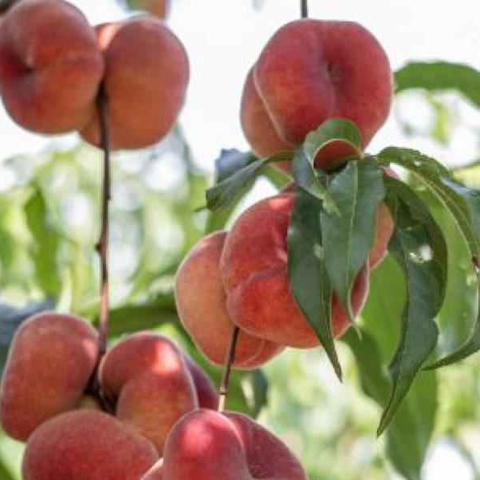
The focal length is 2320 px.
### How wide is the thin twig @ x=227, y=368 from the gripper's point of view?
It's about 4 mm across.

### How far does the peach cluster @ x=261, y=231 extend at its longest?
Best guess, 166 mm.

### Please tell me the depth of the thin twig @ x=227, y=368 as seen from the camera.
Approximately 1039 mm.

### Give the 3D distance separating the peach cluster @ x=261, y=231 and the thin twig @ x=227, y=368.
~64 mm

